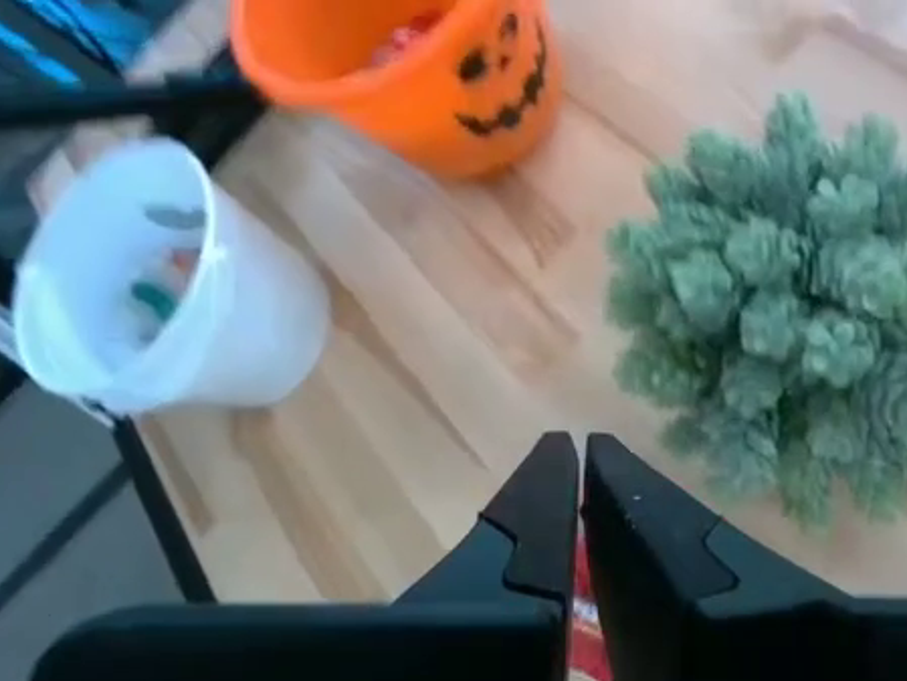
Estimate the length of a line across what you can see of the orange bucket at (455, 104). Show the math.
Actual span: about 16.2 cm
Edge pixels: (261, 88), (560, 88)
Apparent span = 560 - 261 = 299 px
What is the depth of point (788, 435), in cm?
21.5
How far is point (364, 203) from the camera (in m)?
0.447
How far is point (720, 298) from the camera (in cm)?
19.8
